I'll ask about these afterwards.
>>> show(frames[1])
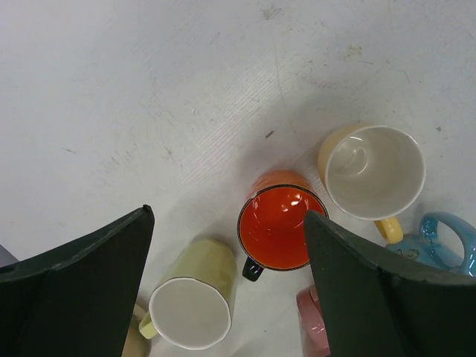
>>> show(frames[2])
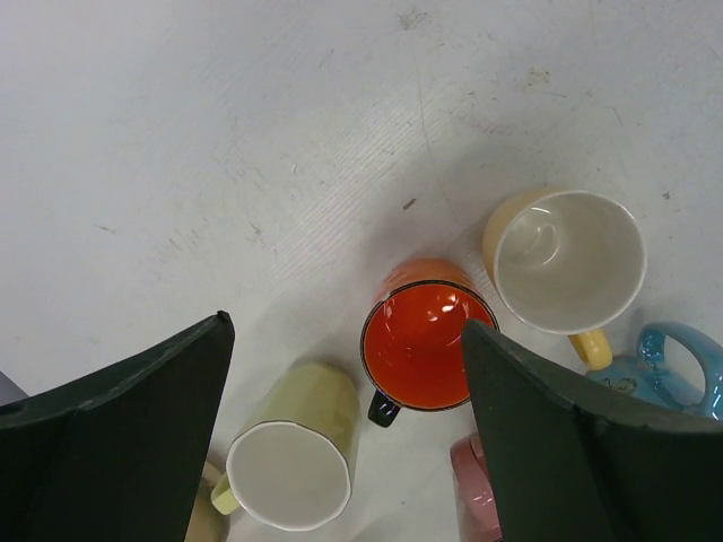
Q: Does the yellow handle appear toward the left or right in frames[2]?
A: right
